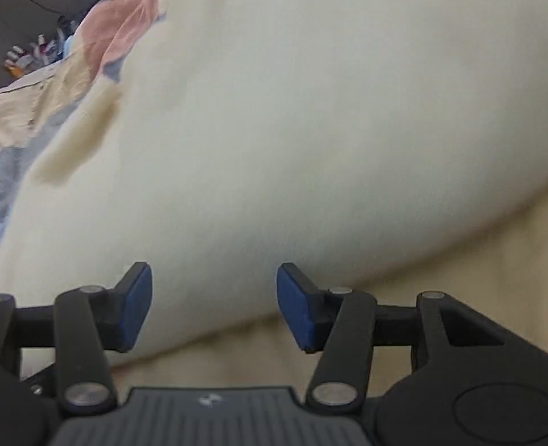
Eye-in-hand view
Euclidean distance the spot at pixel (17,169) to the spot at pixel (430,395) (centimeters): 79
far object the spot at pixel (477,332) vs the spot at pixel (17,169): spot at pixel (17,169)
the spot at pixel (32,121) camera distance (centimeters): 72
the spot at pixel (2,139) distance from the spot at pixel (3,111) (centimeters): 8
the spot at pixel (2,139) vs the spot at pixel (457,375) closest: spot at pixel (457,375)
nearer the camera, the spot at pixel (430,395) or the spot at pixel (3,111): spot at pixel (430,395)
